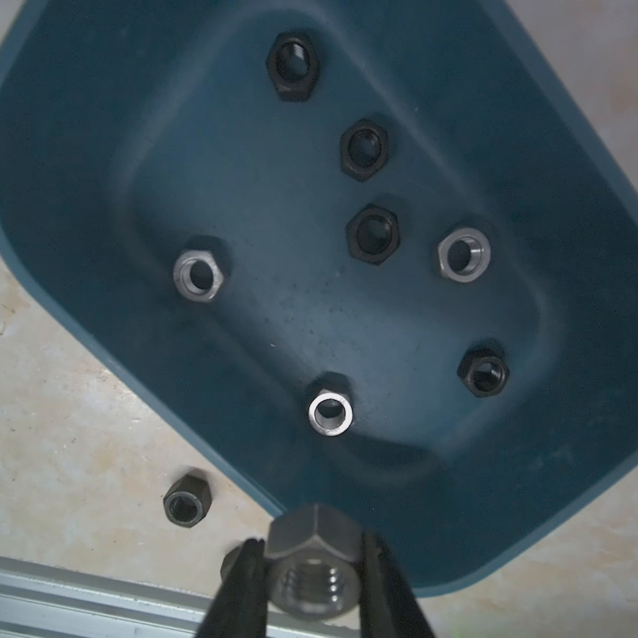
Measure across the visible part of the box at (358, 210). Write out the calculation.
Physical size: about 16.8 cm
Edges: (136, 393), (544, 59)
Size in the image = sqrt((544 - 136)^2 + (393 - 59)^2) = 527 px
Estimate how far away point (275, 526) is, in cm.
9.7
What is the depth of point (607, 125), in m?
0.17
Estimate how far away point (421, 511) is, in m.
0.19
